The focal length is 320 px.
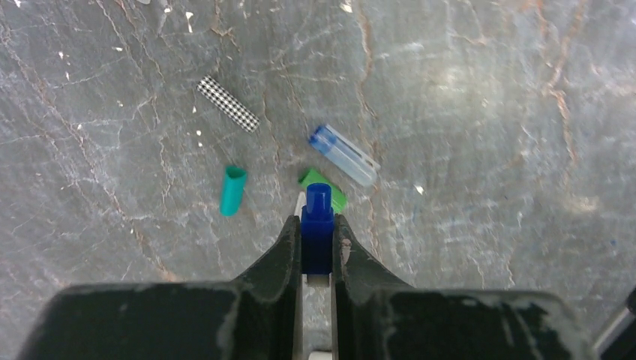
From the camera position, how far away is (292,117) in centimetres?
17.5

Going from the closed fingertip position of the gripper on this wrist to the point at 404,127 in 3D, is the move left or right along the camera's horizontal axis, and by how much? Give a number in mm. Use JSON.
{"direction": "right", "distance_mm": 45}

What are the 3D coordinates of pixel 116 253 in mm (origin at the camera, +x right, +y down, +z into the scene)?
(-157, 55, 244)

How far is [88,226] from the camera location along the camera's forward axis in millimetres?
231

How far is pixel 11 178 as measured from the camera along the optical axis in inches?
8.42

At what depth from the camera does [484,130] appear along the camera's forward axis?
169mm

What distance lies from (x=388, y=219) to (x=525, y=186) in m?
0.08

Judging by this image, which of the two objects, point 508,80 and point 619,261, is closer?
point 508,80

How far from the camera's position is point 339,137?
17.2 centimetres

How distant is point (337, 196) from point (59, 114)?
0.550 ft

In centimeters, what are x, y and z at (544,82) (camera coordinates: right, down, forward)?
(10.6, -4.7, 15.5)

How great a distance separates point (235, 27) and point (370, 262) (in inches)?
4.97

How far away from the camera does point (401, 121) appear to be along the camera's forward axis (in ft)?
0.56

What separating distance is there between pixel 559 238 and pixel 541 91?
0.333ft

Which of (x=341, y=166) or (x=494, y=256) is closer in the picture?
(x=341, y=166)

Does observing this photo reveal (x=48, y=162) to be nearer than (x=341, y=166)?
No

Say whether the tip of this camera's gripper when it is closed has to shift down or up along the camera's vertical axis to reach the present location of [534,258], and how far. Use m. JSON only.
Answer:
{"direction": "down", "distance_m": 0.033}

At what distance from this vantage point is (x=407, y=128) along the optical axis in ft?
0.57

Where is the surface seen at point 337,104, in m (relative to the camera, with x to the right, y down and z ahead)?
(0.008, -0.040, 0.169)

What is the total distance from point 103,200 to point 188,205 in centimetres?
5.9

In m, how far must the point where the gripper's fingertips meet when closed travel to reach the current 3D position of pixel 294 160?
0.05

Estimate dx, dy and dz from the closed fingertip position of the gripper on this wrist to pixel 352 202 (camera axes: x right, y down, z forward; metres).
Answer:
(0.020, -0.005, 0.052)

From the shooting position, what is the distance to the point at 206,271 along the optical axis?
0.809 ft

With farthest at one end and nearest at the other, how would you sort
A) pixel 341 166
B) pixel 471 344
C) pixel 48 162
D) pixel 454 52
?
1. pixel 48 162
2. pixel 341 166
3. pixel 454 52
4. pixel 471 344

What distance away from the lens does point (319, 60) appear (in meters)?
0.16

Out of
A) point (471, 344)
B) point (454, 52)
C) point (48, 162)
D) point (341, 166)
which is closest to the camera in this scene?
point (471, 344)
